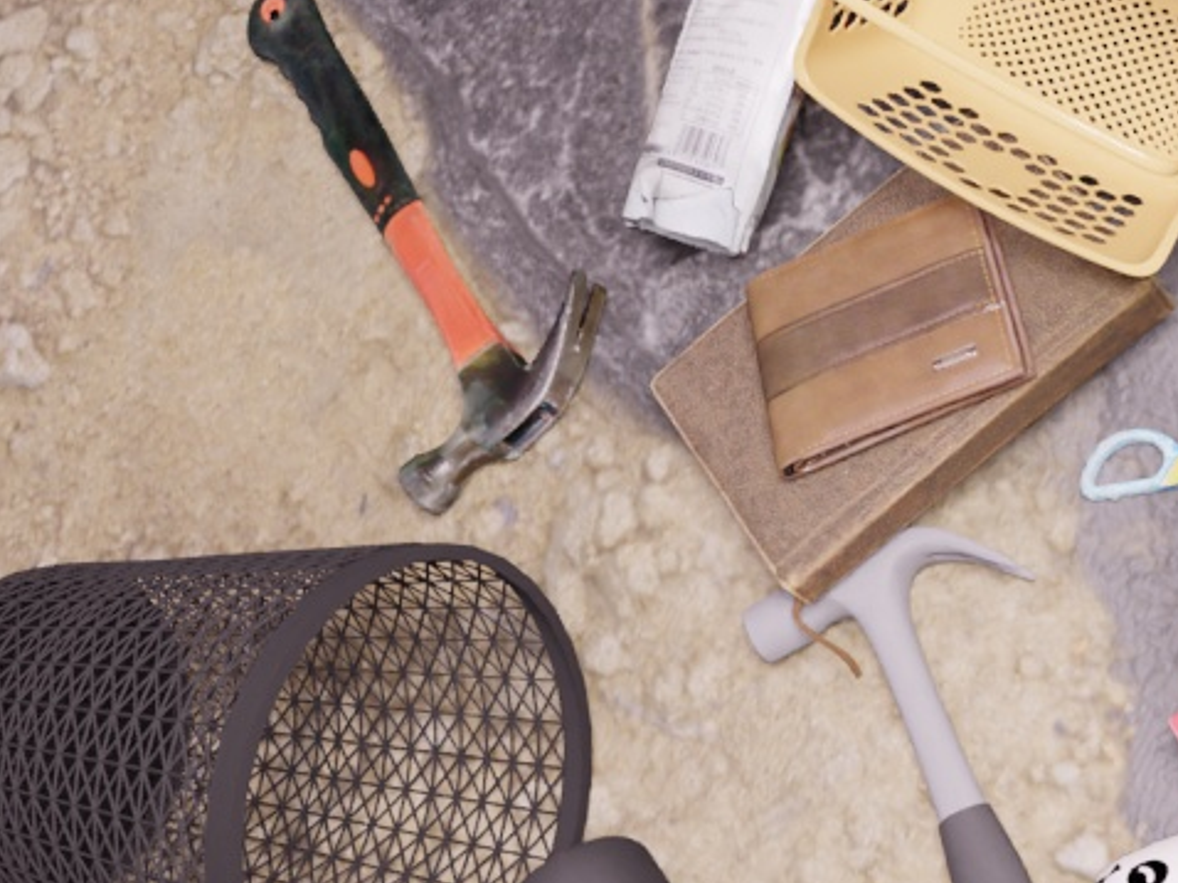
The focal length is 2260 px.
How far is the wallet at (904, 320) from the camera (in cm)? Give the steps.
Edges: (760, 384), (1009, 279)
Real span: about 11.7 cm
Apparent span = sqrt((1009 - 760)^2 + (384 - 279)^2) = 270 px
Distance from the camera = focal length * real span / apparent span = 2260 * 11.7 / 270 = 97.9 cm
